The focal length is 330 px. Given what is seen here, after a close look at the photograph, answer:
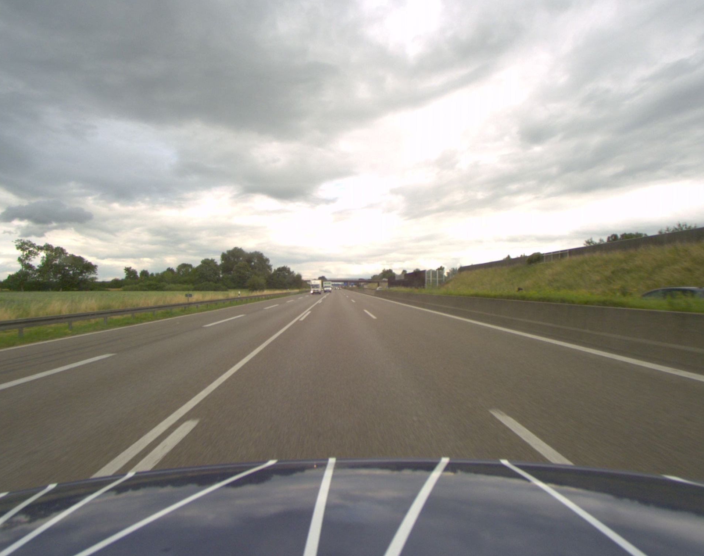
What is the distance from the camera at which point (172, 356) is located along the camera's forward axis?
816 cm

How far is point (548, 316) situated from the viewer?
10165 millimetres

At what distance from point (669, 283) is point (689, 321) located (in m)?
35.9

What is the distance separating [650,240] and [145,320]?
54507mm

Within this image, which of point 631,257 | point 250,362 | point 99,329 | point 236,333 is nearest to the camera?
point 250,362

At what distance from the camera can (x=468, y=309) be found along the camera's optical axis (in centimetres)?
1603

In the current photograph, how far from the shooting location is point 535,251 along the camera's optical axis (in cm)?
6654

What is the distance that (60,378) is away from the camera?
616 cm

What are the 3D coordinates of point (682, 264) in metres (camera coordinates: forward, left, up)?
(34.39, -31.64, 1.21)

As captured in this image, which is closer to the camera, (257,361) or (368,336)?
(257,361)

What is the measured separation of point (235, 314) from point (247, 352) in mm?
13770

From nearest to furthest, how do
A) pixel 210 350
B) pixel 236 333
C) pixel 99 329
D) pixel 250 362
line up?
pixel 250 362 → pixel 210 350 → pixel 236 333 → pixel 99 329

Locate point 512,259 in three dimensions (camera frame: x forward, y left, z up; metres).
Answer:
(75.49, -34.61, 3.82)

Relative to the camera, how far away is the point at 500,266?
3133 inches

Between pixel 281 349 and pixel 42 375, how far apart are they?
16.7 feet

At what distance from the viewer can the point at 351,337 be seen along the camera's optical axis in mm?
10679

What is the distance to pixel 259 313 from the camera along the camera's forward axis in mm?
21845

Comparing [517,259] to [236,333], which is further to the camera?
[517,259]

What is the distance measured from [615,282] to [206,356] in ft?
149

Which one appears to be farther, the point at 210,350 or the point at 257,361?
the point at 210,350

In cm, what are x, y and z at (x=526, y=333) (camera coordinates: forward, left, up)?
(1086, -544, -179)

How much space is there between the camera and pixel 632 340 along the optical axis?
24.1 ft

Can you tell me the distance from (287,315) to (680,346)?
16.5 metres
